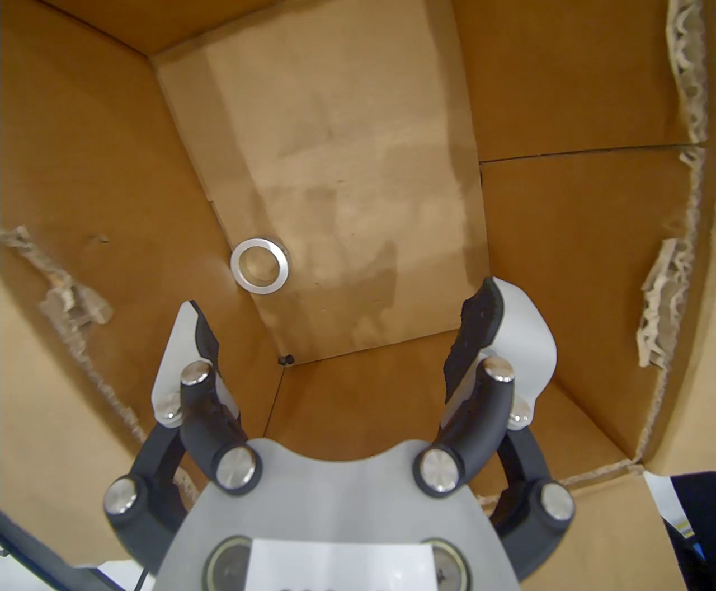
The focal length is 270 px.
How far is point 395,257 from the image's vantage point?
0.236 metres

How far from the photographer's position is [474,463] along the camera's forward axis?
6.0cm

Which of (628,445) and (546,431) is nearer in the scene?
(628,445)

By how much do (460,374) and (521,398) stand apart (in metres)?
0.019

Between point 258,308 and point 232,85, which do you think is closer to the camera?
point 232,85

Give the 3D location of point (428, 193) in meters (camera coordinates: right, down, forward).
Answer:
(0.062, -0.072, 0.216)

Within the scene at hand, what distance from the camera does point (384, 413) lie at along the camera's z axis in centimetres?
20.1

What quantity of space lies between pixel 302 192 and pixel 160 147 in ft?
0.330

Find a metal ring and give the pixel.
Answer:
(259, 266)

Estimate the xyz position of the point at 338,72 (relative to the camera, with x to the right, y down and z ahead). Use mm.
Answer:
(-9, -150, 185)

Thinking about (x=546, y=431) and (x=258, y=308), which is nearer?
(x=546, y=431)

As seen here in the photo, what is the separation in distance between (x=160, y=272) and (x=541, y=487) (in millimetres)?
187

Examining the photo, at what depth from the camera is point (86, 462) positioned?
10.7 cm

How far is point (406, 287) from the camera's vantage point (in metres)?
0.246

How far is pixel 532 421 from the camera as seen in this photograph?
0.157 meters

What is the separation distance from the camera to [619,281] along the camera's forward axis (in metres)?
0.111

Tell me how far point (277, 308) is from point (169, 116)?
0.173m

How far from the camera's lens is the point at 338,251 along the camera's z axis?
0.767ft
